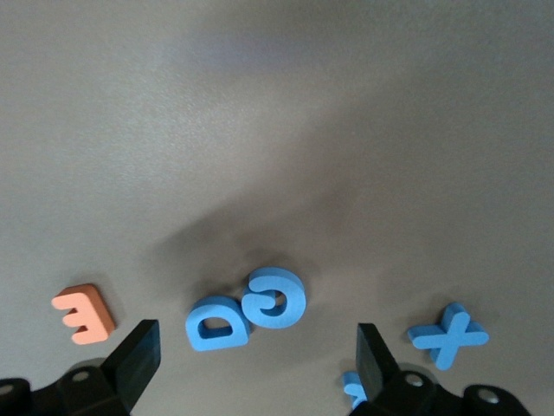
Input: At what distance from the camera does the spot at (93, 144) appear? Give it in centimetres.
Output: 14.7 centimetres
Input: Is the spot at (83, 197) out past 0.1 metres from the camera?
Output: yes
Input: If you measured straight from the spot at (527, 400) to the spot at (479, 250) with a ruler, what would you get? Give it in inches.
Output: 4.3 inches
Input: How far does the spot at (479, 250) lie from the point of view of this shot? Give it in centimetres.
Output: 16.2 centimetres
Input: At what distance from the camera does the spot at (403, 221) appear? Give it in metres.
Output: 0.157 metres
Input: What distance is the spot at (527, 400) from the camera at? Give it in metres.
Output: 0.197 metres
